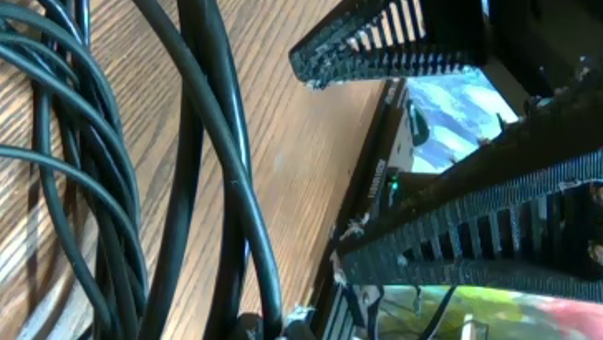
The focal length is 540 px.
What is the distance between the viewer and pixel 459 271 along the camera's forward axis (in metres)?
0.14

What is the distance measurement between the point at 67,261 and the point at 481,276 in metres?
0.13

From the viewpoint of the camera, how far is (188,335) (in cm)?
25.3

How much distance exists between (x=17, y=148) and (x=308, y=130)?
0.24 metres

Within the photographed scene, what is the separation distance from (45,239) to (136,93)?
2.64 inches

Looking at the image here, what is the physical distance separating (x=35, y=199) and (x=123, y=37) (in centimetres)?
7.0

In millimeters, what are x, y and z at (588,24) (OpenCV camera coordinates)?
(70, -35, 132)

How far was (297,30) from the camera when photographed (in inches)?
13.74

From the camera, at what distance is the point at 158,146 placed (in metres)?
0.22

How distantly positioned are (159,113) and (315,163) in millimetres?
179

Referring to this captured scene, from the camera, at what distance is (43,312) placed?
175mm

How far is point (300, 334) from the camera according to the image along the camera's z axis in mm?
83

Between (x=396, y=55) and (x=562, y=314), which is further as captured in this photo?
(x=562, y=314)

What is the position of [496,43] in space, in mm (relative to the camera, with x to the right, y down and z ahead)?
(75, -49, 208)

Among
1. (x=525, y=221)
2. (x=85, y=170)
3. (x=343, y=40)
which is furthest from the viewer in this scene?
(x=343, y=40)

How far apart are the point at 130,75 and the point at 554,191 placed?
156 mm

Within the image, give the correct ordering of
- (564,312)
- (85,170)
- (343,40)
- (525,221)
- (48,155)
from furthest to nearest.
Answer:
1. (564,312)
2. (343,40)
3. (85,170)
4. (48,155)
5. (525,221)

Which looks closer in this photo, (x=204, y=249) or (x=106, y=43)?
(x=106, y=43)

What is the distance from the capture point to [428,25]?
213 mm

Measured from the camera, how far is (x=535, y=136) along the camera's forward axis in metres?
0.12

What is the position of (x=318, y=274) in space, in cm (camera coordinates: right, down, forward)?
(1.2, 7.6, 39.9)

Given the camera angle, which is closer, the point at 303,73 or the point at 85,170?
the point at 85,170

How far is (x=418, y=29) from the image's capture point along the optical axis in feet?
0.72
